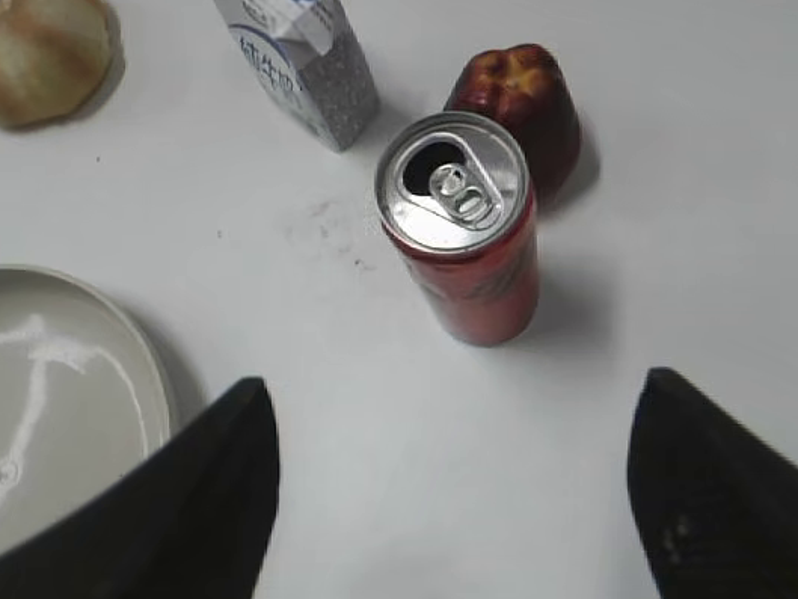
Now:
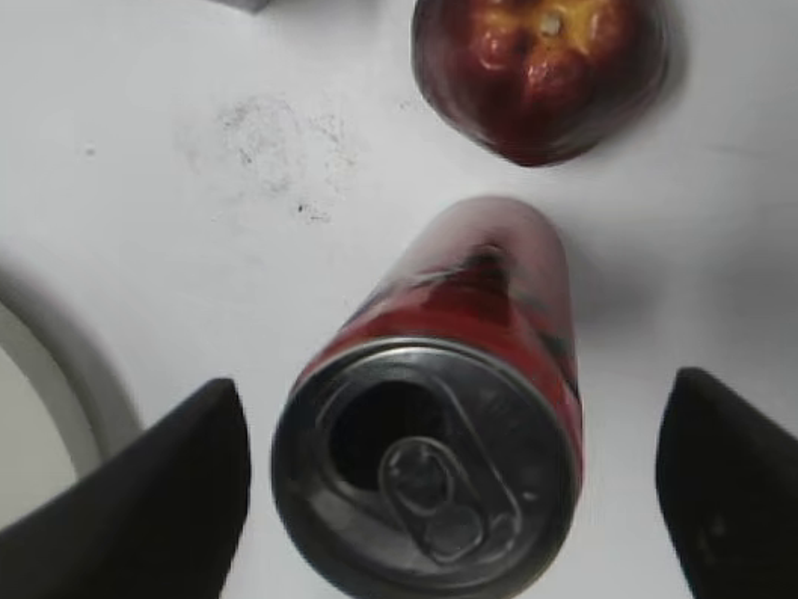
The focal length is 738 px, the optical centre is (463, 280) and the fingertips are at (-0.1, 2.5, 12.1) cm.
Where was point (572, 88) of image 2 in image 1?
[523, 108]
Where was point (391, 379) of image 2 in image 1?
[435, 139]
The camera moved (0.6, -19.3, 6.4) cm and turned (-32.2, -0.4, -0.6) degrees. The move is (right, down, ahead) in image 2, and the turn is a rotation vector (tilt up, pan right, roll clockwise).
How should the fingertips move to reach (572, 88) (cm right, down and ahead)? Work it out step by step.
Same point in image 1: (523, 108)
Lens distortion: small
With the camera's turn undone = (523, 108) rotated by (32.2, 0.4, 0.6) degrees = (558, -466)
Disparity in y = -466 - 88 = -554 px
Pixels from centre = -466 - 280 = -746 px
Depth = (focal length · move down - pixels from centre · move ahead) / disparity = (738 · (-19.3) - (-746) · 6.4) / (-554) = (-14243.4 - (-4774.4)) / (-554) = -9469 / (-554) = 17.1 cm
Right of the camera = (x - centre x) · depth / focal length = (572 - 463) · 17.1 / 738 = 2.5 cm
Down from the camera = (y - centre y) · depth / focal length = (88 - 280) · 17.1 / 738 = -4.4 cm
From the fingertips = (right, down, depth) - fingertips = (2.5, -4.4, 17.1) - (-0.1, 2.5, 12.1) = (2.6, -6.9, 5.0) cm
Between the fingers? no
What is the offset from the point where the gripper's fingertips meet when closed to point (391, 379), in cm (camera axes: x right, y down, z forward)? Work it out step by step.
Same point in image 1: (435, 139)
Lens distortion: small
With the camera's turn undone = (435, 139) rotated by (32.2, 0.4, 0.6) degrees = (436, -409)
Disparity in y = -409 - 379 = -788 px
Pixels from centre = -409 - 280 = -689 px
Depth = (focal length · move down - pixels from centre · move ahead) / disparity = (738 · (-19.3) - (-689) · 6.4) / (-788) = (-14243.4 - (-4409.6)) / (-788) = -9833.8 / (-788) = 12.5 cm
Right of the camera = (x - centre x) · depth / focal length = (391 - 463) · 12.5 / 738 = -1.2 cm
Down from the camera = (y - centre y) · depth / focal length = (379 - 280) · 12.5 / 738 = 1.7 cm
From the fingertips = (right, down, depth) - fingertips = (-1.2, 1.7, 12.5) - (-0.1, 2.5, 12.1) = (-1.1, -0.8, 0.4) cm
Between the fingers? maybe
